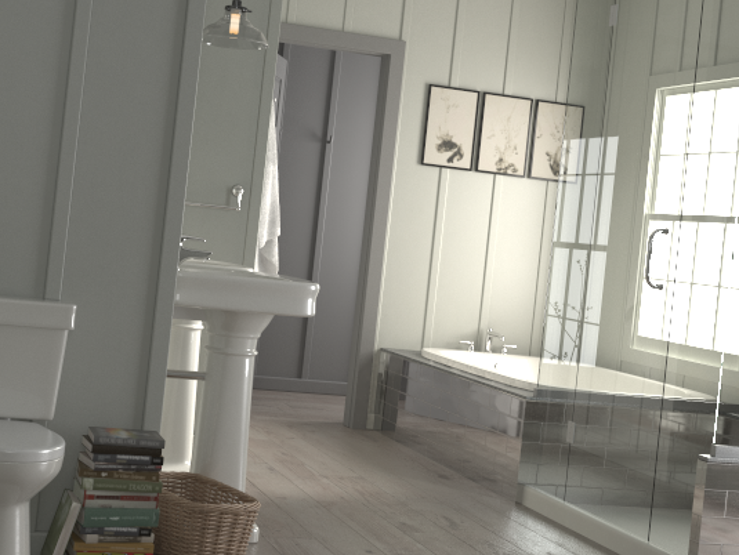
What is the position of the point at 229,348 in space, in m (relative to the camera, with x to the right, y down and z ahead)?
(-0.47, 0.24, 4.13)

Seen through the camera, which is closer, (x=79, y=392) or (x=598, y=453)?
(x=79, y=392)

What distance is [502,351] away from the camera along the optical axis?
717cm

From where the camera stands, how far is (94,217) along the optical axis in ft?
11.8

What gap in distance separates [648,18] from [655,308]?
3.73 ft

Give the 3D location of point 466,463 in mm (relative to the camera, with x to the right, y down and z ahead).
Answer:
(442, 867, 5873)

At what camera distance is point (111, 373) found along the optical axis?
364 centimetres

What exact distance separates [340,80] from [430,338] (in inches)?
81.0

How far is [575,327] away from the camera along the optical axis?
517 cm

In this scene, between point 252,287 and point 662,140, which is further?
point 662,140

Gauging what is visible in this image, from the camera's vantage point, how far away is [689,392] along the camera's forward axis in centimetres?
445

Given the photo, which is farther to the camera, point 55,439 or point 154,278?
point 154,278

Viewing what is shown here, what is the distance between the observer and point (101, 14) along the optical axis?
3.55m

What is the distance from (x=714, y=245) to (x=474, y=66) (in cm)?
295

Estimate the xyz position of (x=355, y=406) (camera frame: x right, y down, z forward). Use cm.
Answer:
(-8, 72, 691)

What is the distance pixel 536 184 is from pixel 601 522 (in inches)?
111

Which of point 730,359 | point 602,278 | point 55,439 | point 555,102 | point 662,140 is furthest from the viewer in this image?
point 555,102

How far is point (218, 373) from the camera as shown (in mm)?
4132

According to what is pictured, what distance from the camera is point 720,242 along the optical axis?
14.3 feet

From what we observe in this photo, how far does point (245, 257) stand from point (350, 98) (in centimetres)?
286

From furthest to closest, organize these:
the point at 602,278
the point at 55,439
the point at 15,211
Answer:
the point at 602,278, the point at 15,211, the point at 55,439

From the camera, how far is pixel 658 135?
15.6 feet

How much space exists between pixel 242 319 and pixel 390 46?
3154 mm
